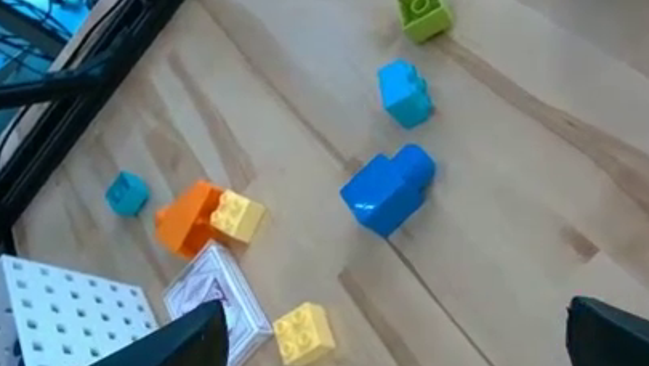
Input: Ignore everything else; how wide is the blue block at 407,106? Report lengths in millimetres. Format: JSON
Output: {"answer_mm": 32}
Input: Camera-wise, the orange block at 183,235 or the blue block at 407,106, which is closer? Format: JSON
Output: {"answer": "blue block"}
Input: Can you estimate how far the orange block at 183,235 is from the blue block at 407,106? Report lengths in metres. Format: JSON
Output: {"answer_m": 0.207}
